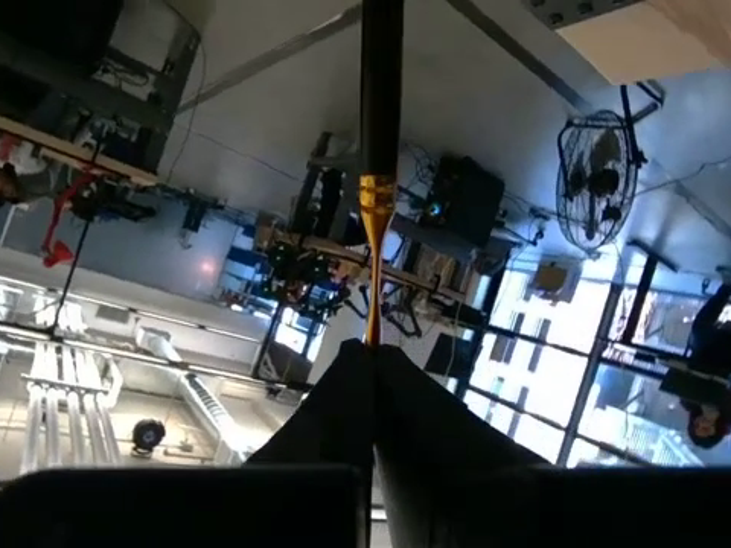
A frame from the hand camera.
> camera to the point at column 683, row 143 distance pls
About 217 cm.
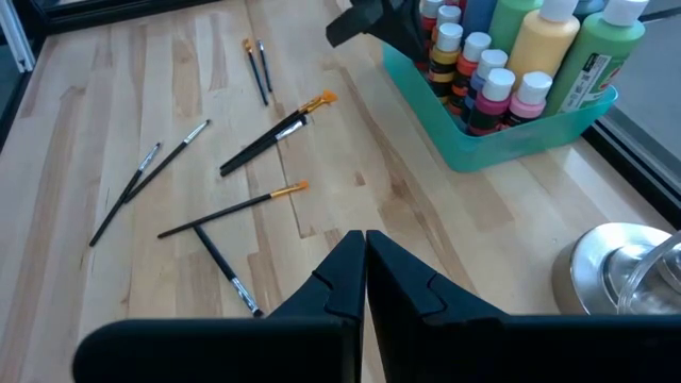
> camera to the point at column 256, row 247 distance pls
About 35 cm.
